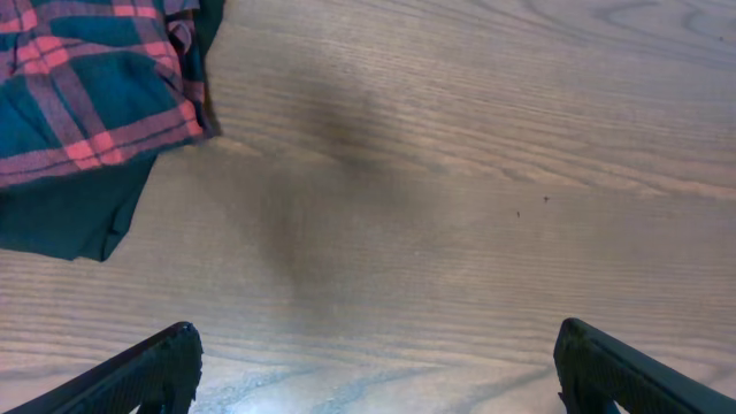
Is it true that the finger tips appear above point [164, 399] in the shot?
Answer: yes
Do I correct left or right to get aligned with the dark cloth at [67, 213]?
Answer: left
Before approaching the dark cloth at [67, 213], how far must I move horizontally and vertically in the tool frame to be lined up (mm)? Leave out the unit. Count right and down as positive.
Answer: -234, 57
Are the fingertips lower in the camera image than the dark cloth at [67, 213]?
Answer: yes
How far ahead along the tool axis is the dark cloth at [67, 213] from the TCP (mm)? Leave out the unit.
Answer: 182
